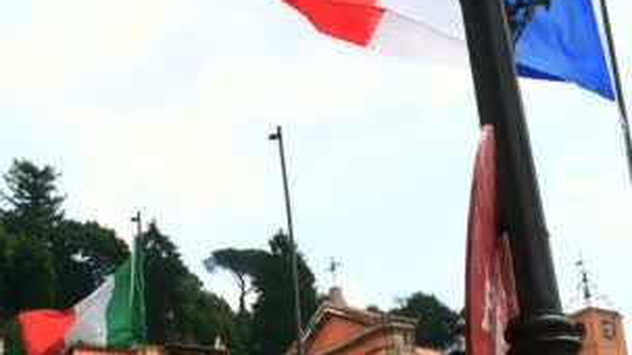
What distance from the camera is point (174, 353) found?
68242 millimetres

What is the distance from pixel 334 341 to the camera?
58710mm

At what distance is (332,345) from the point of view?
58.6 meters

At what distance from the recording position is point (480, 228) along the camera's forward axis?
6.20 m

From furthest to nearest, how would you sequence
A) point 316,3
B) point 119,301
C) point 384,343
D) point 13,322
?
1. point 13,322
2. point 384,343
3. point 119,301
4. point 316,3

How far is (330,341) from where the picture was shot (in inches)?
2326

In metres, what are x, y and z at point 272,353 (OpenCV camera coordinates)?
(-2.74, 11.01, 78.35)

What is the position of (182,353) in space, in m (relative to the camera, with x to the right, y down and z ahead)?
(-7.32, 9.67, 68.52)

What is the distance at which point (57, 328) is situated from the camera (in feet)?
103

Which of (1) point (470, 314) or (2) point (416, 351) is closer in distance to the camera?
(1) point (470, 314)

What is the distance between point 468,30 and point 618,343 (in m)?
54.0

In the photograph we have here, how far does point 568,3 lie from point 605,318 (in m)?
48.0

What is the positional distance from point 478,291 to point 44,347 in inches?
1060

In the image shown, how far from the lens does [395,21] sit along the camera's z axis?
43.4 ft

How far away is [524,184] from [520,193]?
0.16 ft

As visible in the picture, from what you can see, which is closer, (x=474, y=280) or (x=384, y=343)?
(x=474, y=280)

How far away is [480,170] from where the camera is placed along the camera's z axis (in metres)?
6.26

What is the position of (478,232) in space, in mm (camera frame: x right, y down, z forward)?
(789, 269, 6176)

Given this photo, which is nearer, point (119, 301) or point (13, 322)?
point (119, 301)

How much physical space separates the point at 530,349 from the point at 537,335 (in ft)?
0.24

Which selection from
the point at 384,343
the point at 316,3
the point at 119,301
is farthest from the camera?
the point at 384,343

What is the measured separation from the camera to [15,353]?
72095 millimetres

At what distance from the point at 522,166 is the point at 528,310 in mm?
751
